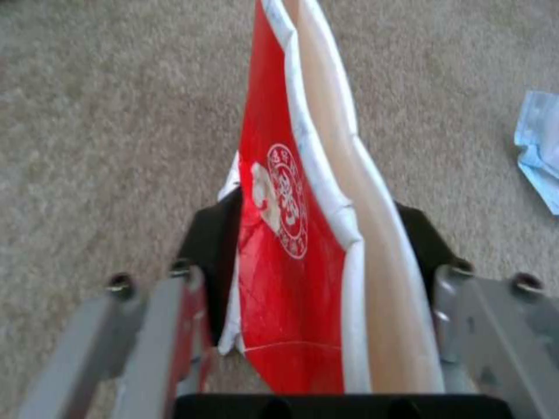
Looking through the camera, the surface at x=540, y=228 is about 0.24 m away.
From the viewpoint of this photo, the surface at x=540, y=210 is 0.24 m away.
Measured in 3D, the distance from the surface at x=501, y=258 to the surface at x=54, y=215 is 0.31 m.
